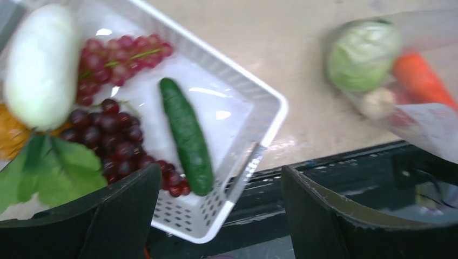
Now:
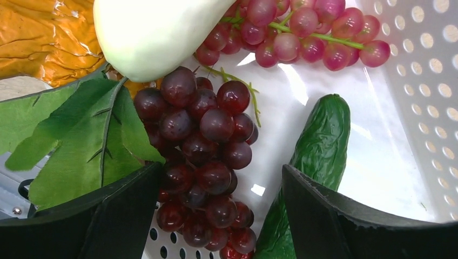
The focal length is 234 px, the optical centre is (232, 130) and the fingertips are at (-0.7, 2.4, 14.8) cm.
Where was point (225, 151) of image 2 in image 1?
[126, 135]
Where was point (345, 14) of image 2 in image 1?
[137, 42]
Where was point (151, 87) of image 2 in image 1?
[66, 128]
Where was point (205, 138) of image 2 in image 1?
[111, 133]
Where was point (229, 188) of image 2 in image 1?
[142, 152]
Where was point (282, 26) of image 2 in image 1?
[113, 62]
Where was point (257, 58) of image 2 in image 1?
[113, 84]
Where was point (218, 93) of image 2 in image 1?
[102, 110]
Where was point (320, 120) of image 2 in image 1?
[164, 94]
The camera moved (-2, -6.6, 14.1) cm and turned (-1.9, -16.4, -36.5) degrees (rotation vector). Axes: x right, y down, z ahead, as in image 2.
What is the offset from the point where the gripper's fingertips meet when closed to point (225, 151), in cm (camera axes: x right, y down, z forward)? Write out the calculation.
Same point in image 1: (126, 135)
Lens distortion: small
Without the rotation = (126, 135) rotated by (1.9, 16.4, 36.5) degrees = (213, 88)
Parallax in y = 88 − 151 = -63 px
Pixels from centre = 88 − 130 = -42 px
Depth = (focal length × move down − pixels from centre × move ahead) ÷ parallax = (234 × (-6.6) − (-42) × 14.1) ÷ (-63) = (-1544.4 − (-592.2)) ÷ (-63) = -952.2 ÷ (-63) = 15.1 cm
Right of the camera = (x − centre x) × depth ÷ focal length = (225 − 232) × 15.1 ÷ 234 = -0.5 cm
Down from the camera = (y − centre y) × depth ÷ focal length = (151 − 130) × 15.1 ÷ 234 = 1.4 cm
Offset = (right, down, depth) − fingertips = (-0.5, 1.4, 15.1) − (-0.7, 2.4, 14.8) = (0.2, -1.0, 0.3) cm
Between the fingers? maybe
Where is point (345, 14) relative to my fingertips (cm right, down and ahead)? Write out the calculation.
Same point in image 1: (137, 42)
Lens distortion: small
Without the rotation = (137, 42) rotated by (1.9, 16.4, 36.5) degrees = (274, 18)
Parallax in x = 274 − 345 = -71 px
Pixels from centre = 274 − 232 = 42 px
Depth = (focal length × move right − pixels from centre × move ahead) ÷ parallax = (234 × (-2) − 42 × 14.1) ÷ (-71) = (-468 − 592.2) ÷ (-71) = -1060.2 ÷ (-71) = 14.9 cm
Right of the camera ≈ 7.3 cm
Down from the camera ≈ -7.5 cm
Offset = (right, down, depth) − fingertips = (7.3, -7.5, 14.9) − (-0.7, 2.4, 14.8) = (8.0, -9.9, 0.1) cm
Between the fingers? no
